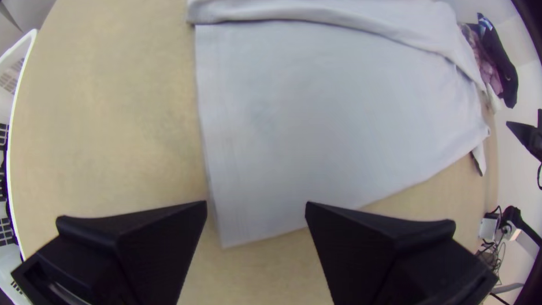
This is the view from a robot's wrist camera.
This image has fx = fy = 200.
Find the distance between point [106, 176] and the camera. 118 mm
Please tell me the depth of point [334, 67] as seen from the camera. 170 mm
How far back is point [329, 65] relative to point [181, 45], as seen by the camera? 29 mm
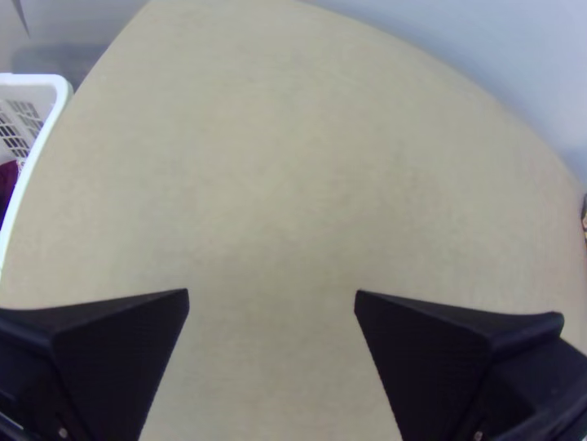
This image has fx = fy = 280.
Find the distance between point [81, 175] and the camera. 194 mm
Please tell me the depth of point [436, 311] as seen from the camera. 67 mm
